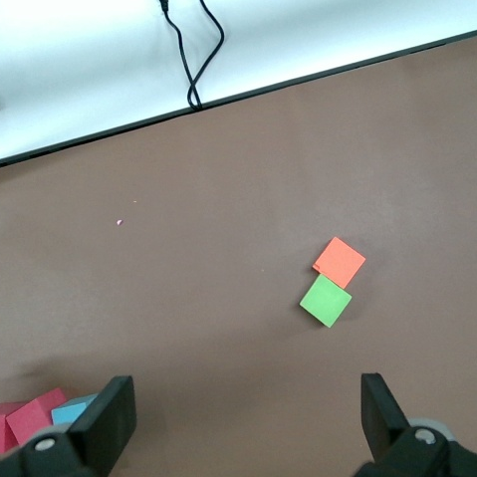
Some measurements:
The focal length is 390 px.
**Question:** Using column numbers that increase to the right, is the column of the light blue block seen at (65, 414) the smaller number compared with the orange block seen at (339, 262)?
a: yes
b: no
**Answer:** a

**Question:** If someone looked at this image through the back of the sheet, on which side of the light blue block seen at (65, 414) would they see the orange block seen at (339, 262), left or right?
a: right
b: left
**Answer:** b

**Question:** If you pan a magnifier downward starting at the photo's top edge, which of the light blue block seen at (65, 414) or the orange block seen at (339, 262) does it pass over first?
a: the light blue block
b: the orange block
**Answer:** b

